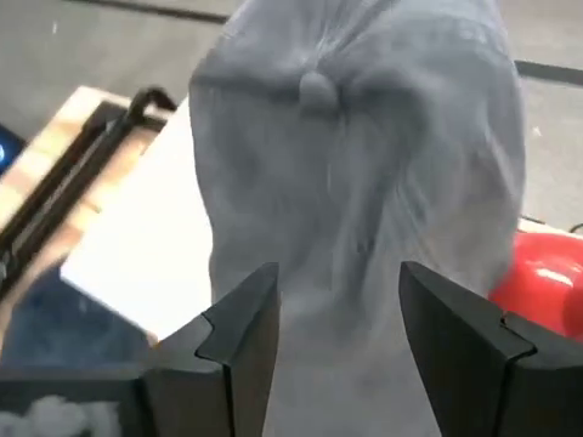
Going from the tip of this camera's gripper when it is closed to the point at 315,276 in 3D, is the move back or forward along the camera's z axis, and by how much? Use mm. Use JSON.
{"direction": "forward", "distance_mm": 68}

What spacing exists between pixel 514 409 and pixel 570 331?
0.182 meters

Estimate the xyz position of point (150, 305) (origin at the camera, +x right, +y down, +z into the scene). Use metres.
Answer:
(-0.116, 0.071, 0.330)

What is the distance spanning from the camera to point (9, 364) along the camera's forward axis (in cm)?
46.1

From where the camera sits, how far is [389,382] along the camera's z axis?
7.43 inches

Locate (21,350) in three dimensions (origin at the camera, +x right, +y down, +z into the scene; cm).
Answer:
(-31.7, 15.5, 47.6)

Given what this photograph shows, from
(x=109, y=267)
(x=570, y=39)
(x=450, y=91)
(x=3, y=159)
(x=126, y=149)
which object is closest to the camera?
(x=450, y=91)

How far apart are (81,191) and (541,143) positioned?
47.51 inches

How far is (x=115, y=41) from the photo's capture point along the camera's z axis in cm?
227.2

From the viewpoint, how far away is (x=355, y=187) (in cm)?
16.5

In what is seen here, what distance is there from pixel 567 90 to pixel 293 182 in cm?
139.7

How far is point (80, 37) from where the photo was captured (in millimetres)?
2404

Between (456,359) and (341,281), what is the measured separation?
9.4cm

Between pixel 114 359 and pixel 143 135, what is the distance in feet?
1.187

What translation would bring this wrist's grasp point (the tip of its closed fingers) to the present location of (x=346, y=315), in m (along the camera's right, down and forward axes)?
(0.009, 0.024, 0.063)

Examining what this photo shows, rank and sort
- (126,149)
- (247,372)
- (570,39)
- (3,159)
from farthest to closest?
(3,159) → (570,39) → (126,149) → (247,372)

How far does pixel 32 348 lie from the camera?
0.483 meters

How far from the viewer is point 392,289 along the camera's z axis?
0.167 meters

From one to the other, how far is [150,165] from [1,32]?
3214 mm

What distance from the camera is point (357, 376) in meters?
0.187

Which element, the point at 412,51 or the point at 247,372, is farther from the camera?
the point at 412,51

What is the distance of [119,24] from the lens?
2.338 metres

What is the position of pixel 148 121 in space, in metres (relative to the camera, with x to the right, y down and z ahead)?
(-0.230, -0.156, 0.648)

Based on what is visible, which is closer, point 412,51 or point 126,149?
point 412,51

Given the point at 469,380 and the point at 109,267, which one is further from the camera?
the point at 109,267

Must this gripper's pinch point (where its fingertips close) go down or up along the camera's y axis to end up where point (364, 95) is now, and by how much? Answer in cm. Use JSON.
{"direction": "up", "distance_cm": 6.8}

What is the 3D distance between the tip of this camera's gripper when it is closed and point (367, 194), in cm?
6.3
